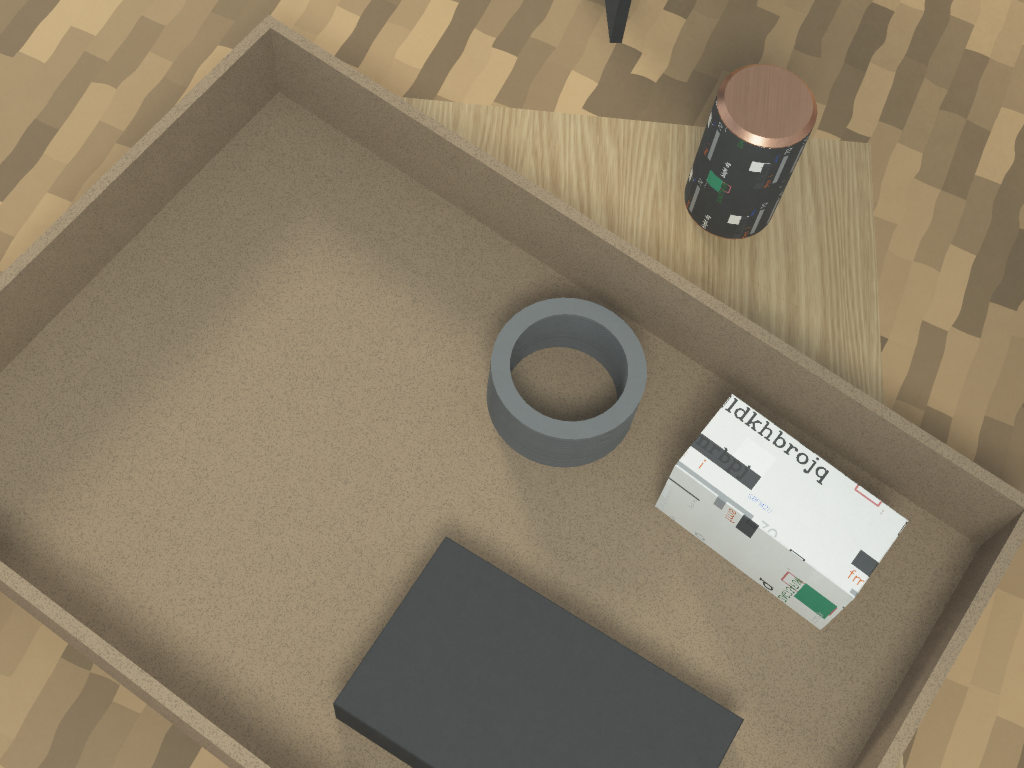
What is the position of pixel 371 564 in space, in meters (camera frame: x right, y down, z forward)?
(-0.088, 0.113, 0.870)

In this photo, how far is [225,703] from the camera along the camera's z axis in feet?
2.713

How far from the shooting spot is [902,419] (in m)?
0.859

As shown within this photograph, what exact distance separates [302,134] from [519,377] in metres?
0.245

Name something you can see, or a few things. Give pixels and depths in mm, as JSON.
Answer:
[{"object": "can", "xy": [749, 150], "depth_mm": 893}]

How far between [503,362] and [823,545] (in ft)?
0.746

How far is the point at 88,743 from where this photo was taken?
814 mm

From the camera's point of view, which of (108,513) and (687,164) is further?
(687,164)

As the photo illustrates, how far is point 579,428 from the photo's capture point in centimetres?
86.7

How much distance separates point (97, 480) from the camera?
879 millimetres

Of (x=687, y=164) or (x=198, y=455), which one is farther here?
(x=687, y=164)

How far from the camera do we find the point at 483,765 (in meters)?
0.781

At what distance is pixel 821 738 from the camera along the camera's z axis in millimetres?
845

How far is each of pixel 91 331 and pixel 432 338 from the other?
0.227 meters

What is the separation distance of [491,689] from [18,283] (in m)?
0.385

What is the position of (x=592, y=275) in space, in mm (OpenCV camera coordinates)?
(55, -74, 942)

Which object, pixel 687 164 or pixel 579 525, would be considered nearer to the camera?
pixel 579 525

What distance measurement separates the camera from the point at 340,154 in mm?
996
